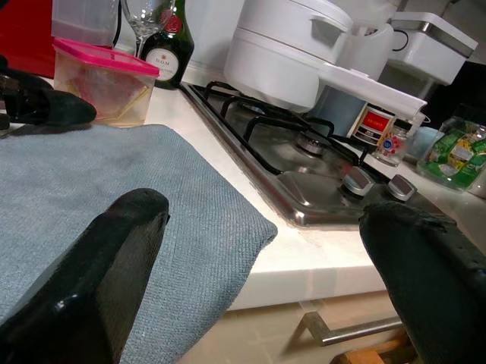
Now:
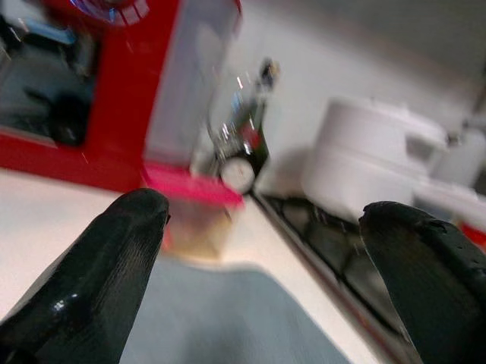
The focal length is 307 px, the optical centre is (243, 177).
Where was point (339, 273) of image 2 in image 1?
[243, 141]
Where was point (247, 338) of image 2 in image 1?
[143, 164]
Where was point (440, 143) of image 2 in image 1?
[342, 28]
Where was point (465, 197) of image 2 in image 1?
[358, 79]
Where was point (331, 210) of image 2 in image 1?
[248, 95]
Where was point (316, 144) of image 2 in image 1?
[235, 32]
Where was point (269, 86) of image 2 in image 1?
out of view
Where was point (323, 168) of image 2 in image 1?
[241, 55]
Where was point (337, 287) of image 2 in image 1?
[238, 147]
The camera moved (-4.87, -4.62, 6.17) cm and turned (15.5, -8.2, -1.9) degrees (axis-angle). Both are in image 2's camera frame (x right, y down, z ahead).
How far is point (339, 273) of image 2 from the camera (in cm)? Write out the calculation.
Match in image 1: (243, 141)
Lens distortion: small
Without the rotation = (243, 141) rotated by (-15.5, 8.2, 1.9) degrees = (287, 226)
Disparity in x = 287 − 339 = -52 px
Pixels from centre = 287 − 243 = 44 px
Depth = (focal length × move right − pixels from centre × move ahead) ÷ disparity = (307 × (-4.87) − 44 × 6.17) ÷ (-52) = (-1495.09 − 271.48) ÷ (-52) = -1766.57 ÷ (-52) = 34.0 cm
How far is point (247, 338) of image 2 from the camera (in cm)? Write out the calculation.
Match in image 1: (143, 164)
Lens distortion: small
Without the rotation = (143, 164) rotated by (-15.5, 8.2, 1.9) degrees = (187, 245)
Disparity in y = 245 − 338 = -93 px
Pixels from centre = 245 − 177 = 68 px
Depth = (focal length × move down − pixels from centre × move ahead) ÷ disparity = (307 × (-4.62) − 68 × 6.17) ÷ (-93) = (-1418.34 − 419.56) ÷ (-93) = -1837.9 ÷ (-93) = 19.8 cm
